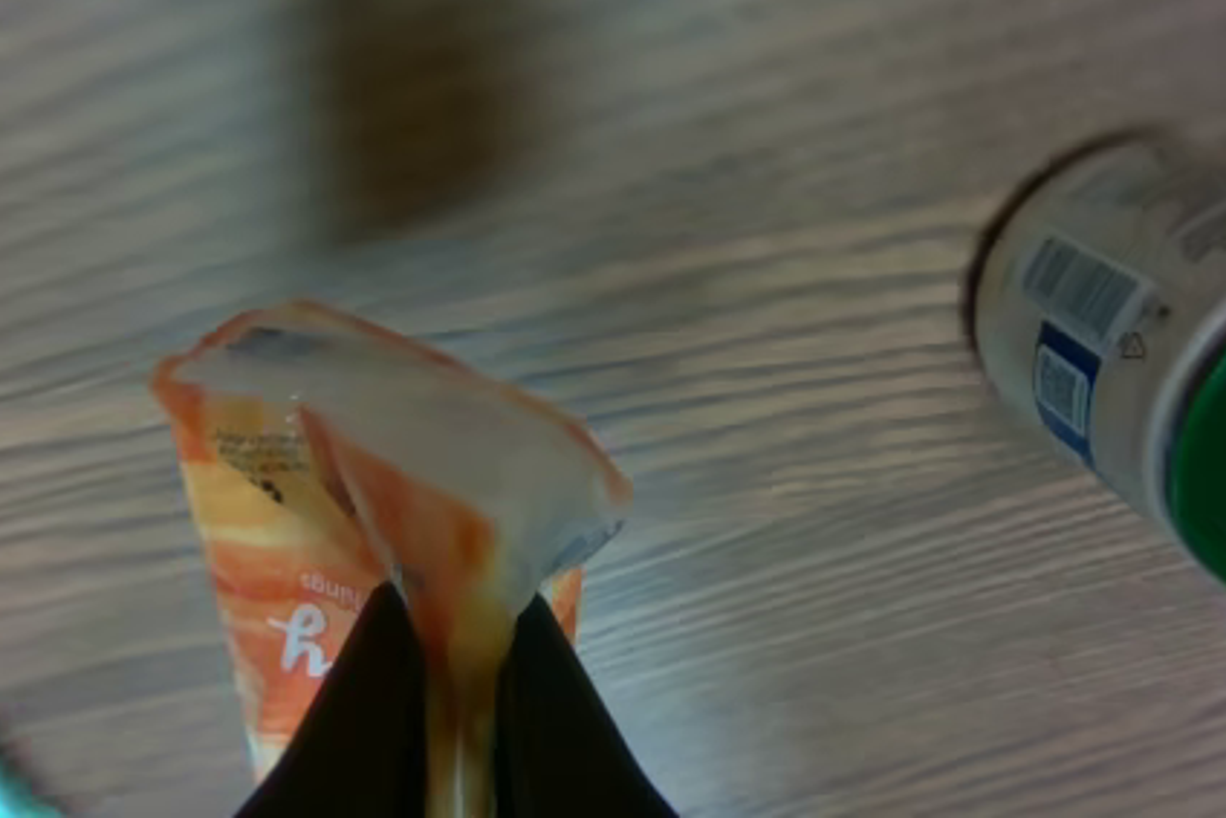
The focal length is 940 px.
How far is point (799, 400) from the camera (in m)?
0.21
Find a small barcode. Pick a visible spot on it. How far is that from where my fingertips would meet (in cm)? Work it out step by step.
Where the fingertips would meet: at (484, 638), depth ≈ 9.5 cm
Small barcode: at (1077, 284), depth ≈ 16.7 cm
Forward = object depth - fingertip depth = 16.7 - 9.5 = 7.2 cm
Right of the fingertips ≈ 10.6 cm
Down from the fingertips ≈ -3.6 cm
Total distance = sqrt(forward^2 + right^2 + down^2) = sqrt(7.2^2 + 10.6^2 + (-3.6)^2) = 13.3 cm
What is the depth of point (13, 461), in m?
0.20
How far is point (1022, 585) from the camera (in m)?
0.23
